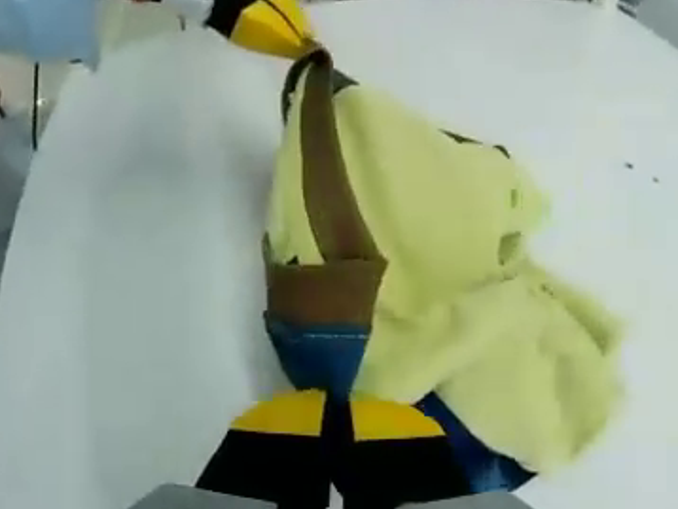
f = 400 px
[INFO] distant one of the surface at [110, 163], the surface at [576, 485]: surface at [110, 163]
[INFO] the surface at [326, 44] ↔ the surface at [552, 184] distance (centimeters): 32.0
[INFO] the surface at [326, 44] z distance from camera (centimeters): 45.1
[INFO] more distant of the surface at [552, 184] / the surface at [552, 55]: surface at [552, 55]
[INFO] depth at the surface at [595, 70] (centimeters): 44.4
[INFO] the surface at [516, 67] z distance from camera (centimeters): 43.0
